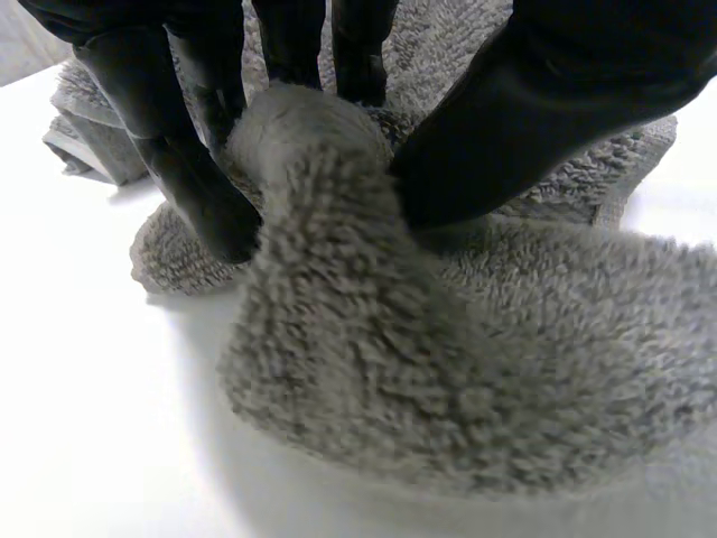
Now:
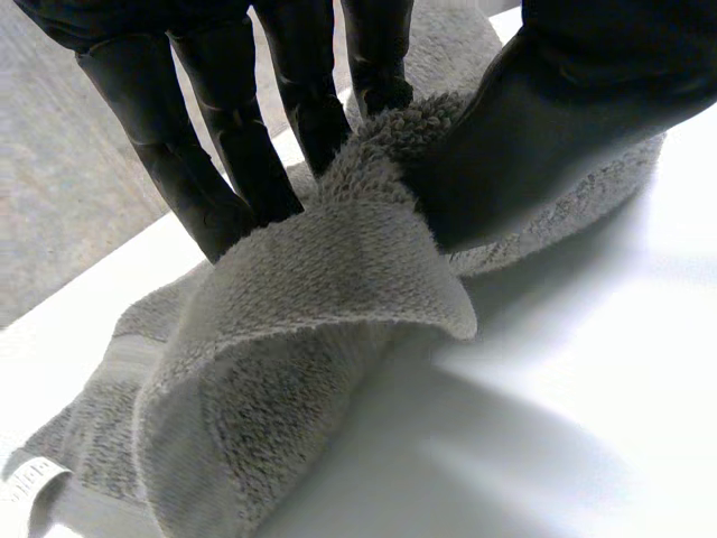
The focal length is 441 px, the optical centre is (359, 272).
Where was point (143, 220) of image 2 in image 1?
[28, 64]
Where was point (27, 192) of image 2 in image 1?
out of view
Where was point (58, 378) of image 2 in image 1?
out of view
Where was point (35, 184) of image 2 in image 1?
out of view
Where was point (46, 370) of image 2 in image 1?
out of view
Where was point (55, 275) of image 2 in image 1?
out of view
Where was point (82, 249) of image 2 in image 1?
out of view
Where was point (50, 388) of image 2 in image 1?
out of view
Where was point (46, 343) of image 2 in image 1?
out of view
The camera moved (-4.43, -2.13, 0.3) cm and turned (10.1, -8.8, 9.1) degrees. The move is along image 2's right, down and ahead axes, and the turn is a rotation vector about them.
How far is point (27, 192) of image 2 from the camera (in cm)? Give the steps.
Same point in image 1: out of view, so can't triangulate
Estimated depth ≈ 61.5 cm
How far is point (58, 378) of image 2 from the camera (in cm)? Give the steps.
Same point in image 1: out of view, so can't triangulate
Estimated depth ≈ 40.1 cm
